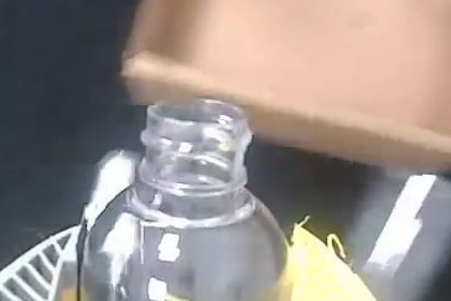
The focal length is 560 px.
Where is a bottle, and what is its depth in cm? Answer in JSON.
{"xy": [183, 289], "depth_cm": 11.1}
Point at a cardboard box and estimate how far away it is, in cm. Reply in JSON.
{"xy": [352, 58], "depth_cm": 30.6}
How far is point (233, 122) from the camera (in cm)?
11.5
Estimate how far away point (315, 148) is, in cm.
29.4
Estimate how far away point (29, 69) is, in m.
0.317
